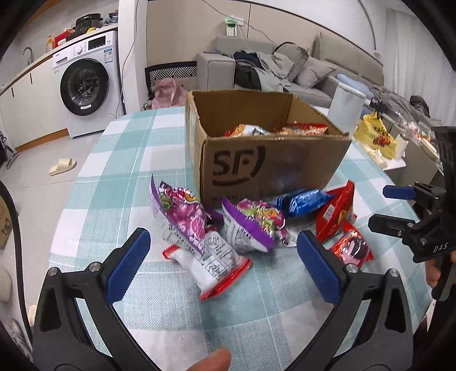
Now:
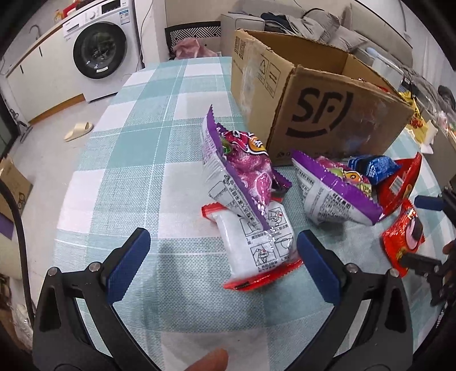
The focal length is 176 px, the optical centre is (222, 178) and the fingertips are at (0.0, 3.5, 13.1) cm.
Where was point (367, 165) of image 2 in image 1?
[290, 201]
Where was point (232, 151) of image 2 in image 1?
[173, 204]
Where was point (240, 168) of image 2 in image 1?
[180, 216]
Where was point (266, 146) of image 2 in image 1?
[199, 195]
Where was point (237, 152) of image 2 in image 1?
[176, 204]
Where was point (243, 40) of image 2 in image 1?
[189, 105]
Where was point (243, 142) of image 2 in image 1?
[180, 196]
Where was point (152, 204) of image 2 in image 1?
[121, 237]
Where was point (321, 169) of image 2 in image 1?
[236, 211]
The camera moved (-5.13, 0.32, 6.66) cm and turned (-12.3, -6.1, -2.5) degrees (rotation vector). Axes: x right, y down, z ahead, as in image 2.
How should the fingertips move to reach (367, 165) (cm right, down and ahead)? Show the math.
Match in image 1: (290, 201)
Lens distortion: too large to triangulate
Depth by eye ≈ 15.2 cm
Right of the camera ≈ 16.8 cm
Down from the camera ≈ -1.5 cm
Offset = (right, down, depth) − fingertips = (16.8, -1.5, 15.2) − (0.0, 3.5, 13.1) = (16.8, -5.0, 2.1) cm
Between the fingers? no
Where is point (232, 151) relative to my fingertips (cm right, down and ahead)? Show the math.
Match in image 1: (173, 204)
Lens distortion: too large to triangulate
Depth by eye ≈ 15.1 cm
Right of the camera = (x − centre x) × depth ÷ focal length = (232 − 222) × 15.1 ÷ 176 = 0.9 cm
Down from the camera = (y − centre y) × depth ÷ focal length = (151 − 178) × 15.1 ÷ 176 = -2.3 cm
Offset = (right, down, depth) − fingertips = (0.9, -2.3, 15.1) − (0.0, 3.5, 13.1) = (0.9, -5.8, 2.0) cm
Between the fingers? no
